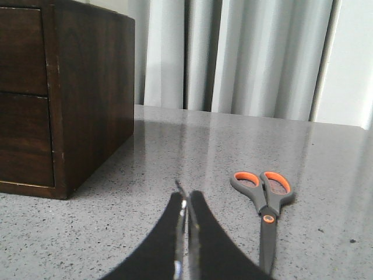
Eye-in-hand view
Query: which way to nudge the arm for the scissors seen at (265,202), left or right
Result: right
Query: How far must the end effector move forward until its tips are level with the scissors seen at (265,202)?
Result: 17.6 centimeters
